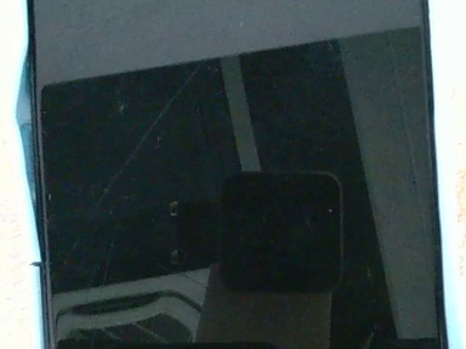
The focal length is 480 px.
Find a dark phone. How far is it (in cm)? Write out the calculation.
Pixel: (280, 217)
Edges: (220, 232), (341, 232)
Span in the image = 341 − 220 = 121 px
Physical span ≈ 2.1 cm
Depth = focal length × physical span / span in the image = 480 × 2.1 / 121 = 8.3 cm
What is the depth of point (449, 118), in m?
0.11
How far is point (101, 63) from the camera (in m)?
0.08
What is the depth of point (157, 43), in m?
0.08
